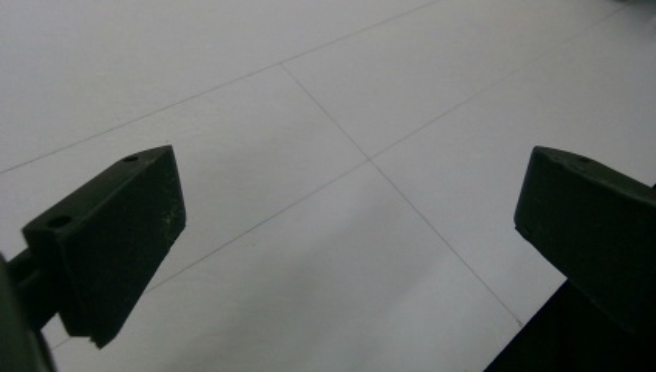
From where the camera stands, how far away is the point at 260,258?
6.08 inches

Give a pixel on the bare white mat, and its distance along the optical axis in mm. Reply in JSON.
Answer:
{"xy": [310, 117], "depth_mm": 201}

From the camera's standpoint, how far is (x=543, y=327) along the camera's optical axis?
0.496 feet

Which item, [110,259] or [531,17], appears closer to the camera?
[110,259]

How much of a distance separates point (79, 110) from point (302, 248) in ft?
0.487

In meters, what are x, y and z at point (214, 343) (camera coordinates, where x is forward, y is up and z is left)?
(0.134, -0.063, 0.046)

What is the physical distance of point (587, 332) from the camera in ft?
0.502

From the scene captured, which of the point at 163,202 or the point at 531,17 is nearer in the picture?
the point at 163,202

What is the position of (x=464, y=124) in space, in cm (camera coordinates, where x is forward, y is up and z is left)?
(21.0, 3.9, -8.6)

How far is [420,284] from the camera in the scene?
15.6cm

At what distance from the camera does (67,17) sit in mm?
226

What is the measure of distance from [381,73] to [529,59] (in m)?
0.120

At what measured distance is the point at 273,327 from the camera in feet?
0.458

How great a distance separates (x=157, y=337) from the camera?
0.133 m

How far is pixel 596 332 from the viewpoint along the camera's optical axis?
15.3cm

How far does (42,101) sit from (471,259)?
0.247 meters

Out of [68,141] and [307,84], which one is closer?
[68,141]

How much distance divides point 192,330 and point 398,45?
221 millimetres
